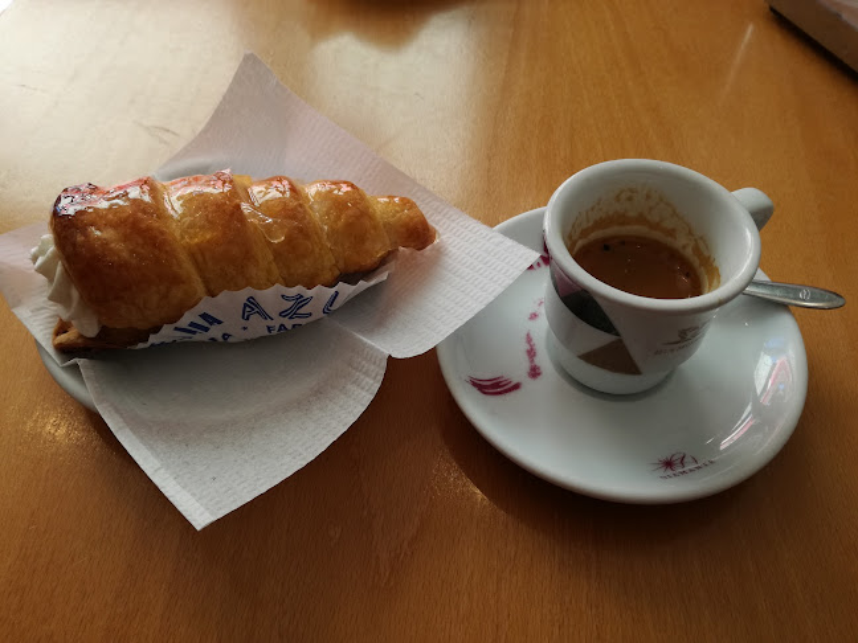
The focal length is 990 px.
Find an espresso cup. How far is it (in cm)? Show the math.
Position in the image: (636, 320)
Edges: (570, 373), (705, 177)
Span in the image = √((705 − 570)² + (373 − 177)²) = 238 px
True span ≈ 7.4 cm
Distance from the camera = focal length × true span ÷ span in the image = 990 × 7.4 ÷ 238 = 30.8 cm
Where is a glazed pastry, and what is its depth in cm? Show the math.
Position in the image: (208, 248)
Edges: (41, 271), (423, 216)
Span in the image = √((423 − 41)² + (271 − 216)²) = 386 px
True span ≈ 12.0 cm
Distance from the camera = focal length × true span ÷ span in the image = 990 × 12.0 ÷ 386 = 30.8 cm
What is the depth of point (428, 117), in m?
0.434
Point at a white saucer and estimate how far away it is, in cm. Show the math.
Position in the image: (638, 428)
Edges: (442, 372), (797, 420)
Span in the image = √((797 − 442)² + (420 − 372)²) = 358 px
True span ≈ 11.3 cm
Distance from the camera = focal length × true span ÷ span in the image = 990 × 11.3 ÷ 358 = 31.2 cm
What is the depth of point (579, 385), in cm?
32.4
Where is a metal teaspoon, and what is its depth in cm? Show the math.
Position in the image: (795, 294)
Edges: (747, 287), (845, 302)
Span in the image = √((845 − 747)² + (302 − 287)²) = 99 px
True span ≈ 3.3 cm
Distance from the camera = focal length × true span ÷ span in the image = 990 × 3.3 ÷ 99 = 33.0 cm
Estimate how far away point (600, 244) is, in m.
0.332
